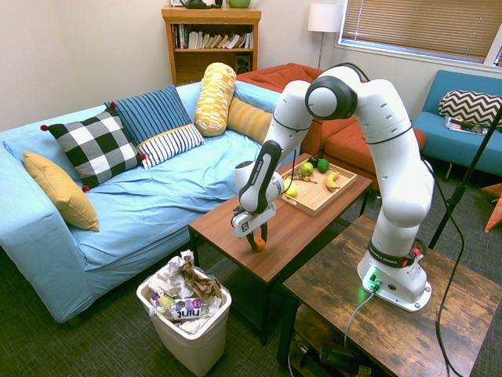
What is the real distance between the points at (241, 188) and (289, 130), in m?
0.293
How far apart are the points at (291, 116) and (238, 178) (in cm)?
30.9
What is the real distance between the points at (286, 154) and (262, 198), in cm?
15.4
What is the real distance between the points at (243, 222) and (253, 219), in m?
0.049
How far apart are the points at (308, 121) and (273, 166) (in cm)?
15.9
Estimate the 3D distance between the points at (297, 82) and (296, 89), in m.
0.026
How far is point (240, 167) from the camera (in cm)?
105.8
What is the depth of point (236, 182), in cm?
108.1
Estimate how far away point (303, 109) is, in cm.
83.8
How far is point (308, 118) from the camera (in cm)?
85.9
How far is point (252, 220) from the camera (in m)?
1.143
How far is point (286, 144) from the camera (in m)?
0.885
